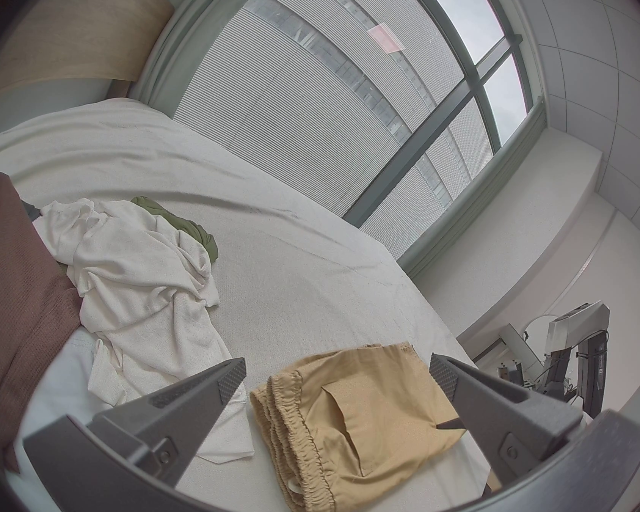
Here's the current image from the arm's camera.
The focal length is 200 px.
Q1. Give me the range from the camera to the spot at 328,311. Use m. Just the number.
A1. 0.407

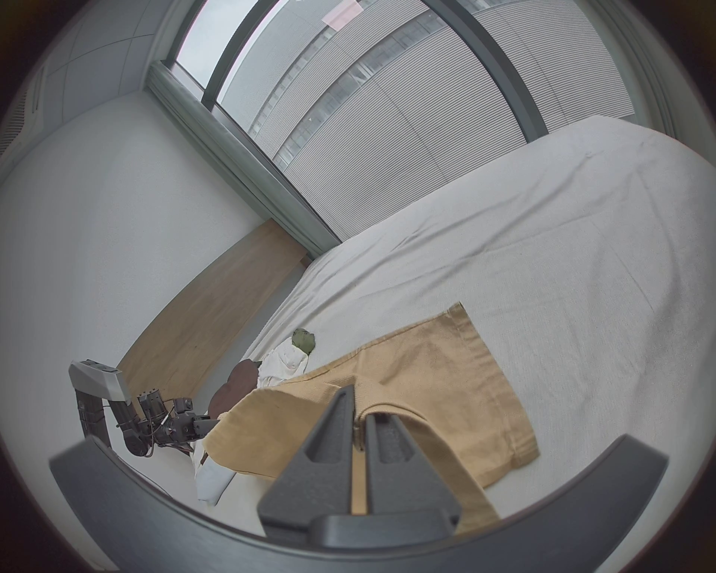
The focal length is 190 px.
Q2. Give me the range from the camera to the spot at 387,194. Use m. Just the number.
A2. 1.087

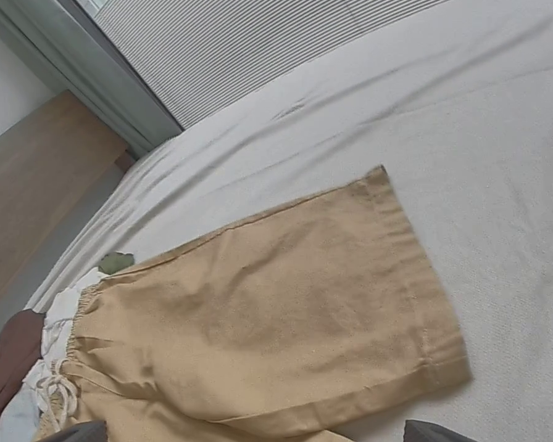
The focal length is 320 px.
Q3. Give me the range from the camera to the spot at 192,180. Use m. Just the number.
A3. 0.658

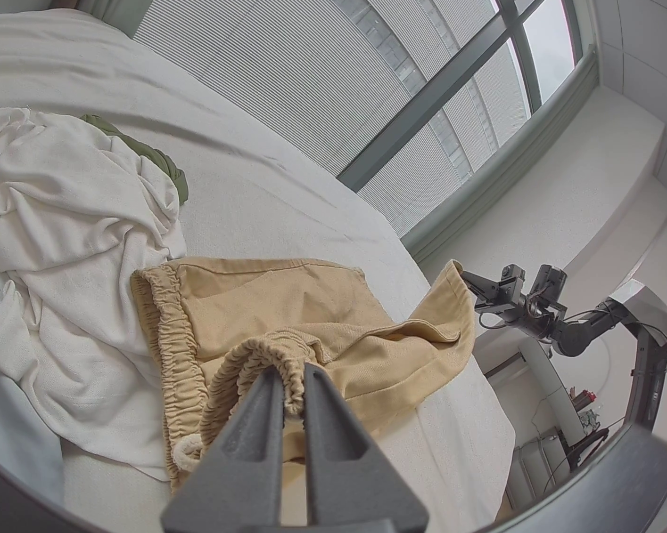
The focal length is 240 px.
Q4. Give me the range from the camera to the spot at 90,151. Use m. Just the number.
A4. 0.121

